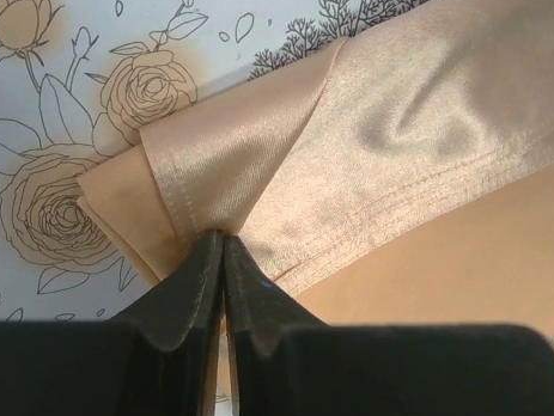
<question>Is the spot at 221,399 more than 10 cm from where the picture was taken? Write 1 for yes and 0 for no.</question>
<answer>1</answer>
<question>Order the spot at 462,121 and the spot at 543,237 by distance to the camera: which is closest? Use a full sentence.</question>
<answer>Between the spot at 462,121 and the spot at 543,237, the one that comes first in depth is the spot at 462,121.</answer>
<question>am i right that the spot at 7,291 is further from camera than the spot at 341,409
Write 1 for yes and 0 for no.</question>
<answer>1</answer>
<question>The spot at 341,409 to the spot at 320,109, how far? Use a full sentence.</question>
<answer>The segment joining the spot at 341,409 and the spot at 320,109 has a length of 11.9 cm.</answer>
